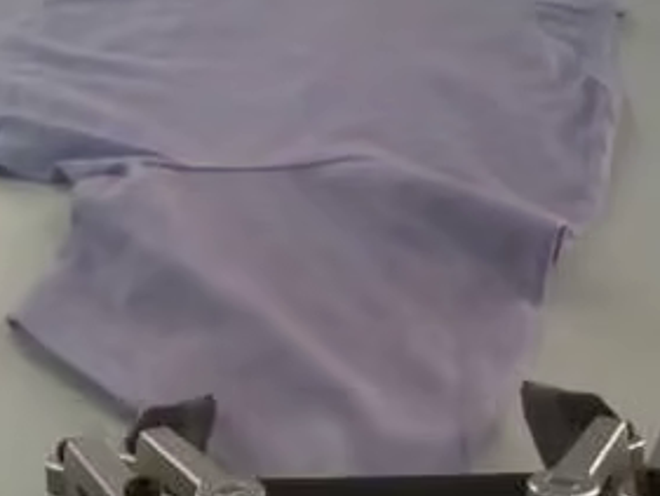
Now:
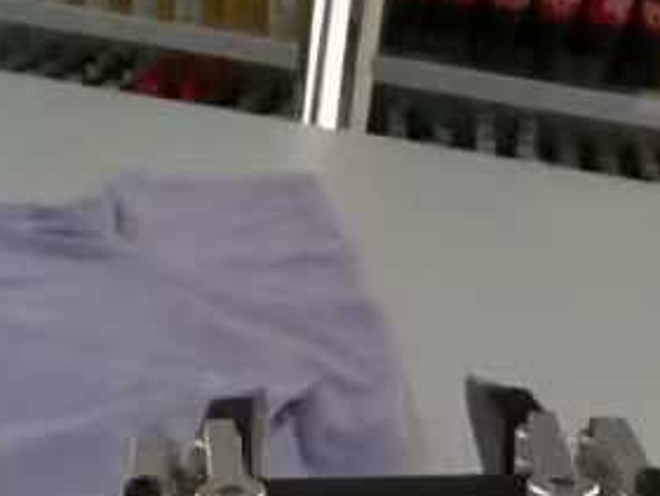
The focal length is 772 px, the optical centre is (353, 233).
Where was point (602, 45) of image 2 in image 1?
out of view
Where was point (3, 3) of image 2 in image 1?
out of view
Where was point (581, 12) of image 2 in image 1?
out of view
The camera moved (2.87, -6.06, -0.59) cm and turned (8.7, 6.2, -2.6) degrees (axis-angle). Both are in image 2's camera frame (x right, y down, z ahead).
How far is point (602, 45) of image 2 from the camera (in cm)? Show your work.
Match in image 1: out of view, so can't triangulate
Depth by eye ≈ 110.9 cm
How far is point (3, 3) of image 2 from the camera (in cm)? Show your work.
Match in image 1: out of view, so can't triangulate
Depth by eye ≈ 119.2 cm
